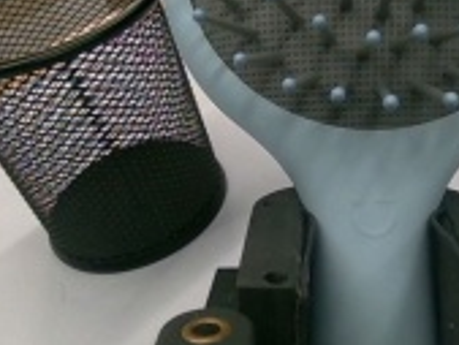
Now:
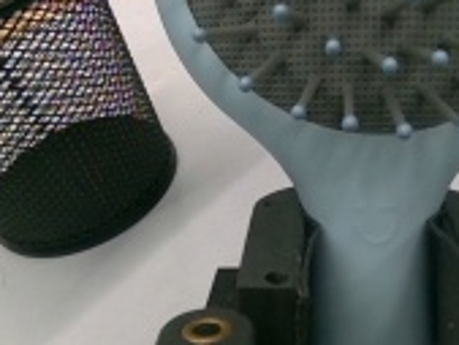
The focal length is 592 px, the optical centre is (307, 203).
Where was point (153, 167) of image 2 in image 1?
[205, 190]
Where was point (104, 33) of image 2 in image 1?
[168, 65]
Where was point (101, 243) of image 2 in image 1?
[155, 261]
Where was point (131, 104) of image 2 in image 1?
[190, 131]
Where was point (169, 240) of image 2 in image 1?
[221, 261]
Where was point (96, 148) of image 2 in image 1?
[157, 171]
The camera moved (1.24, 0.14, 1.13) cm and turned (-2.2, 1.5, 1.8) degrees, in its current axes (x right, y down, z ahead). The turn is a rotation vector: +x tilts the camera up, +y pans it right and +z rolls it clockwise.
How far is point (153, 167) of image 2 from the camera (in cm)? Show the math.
Match in image 1: (205, 190)
Lens distortion: small
With the camera's turn undone = (205, 190) rotated by (2.2, -1.5, -1.8) degrees = (188, 171)
Parallax in x = 188 − 153 = 35 px
Pixels from centre = 188 − 307 = -119 px
Depth = (focal length × move right − pixels from centre × move ahead) ÷ parallax = (592 × 1.24 − (-119) × 1.13) ÷ 35 = (734.08 − (-134.47)) ÷ 35 = 868.55 ÷ 35 = 24.8 cm
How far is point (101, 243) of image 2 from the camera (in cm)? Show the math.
Match in image 1: (155, 261)
Lens distortion: small
With the camera's turn undone = (155, 261) rotated by (2.2, -1.5, -1.8) degrees = (140, 243)
Parallax in x = 140 − 101 = 39 px
Pixels from centre = 140 − 307 = -167 px
Depth = (focal length × move right − pixels from centre × move ahead) ÷ parallax = (592 × 1.24 − (-167) × 1.13) ÷ 39 = (734.08 − (-188.71)) ÷ 39 = 922.79 ÷ 39 = 23.7 cm
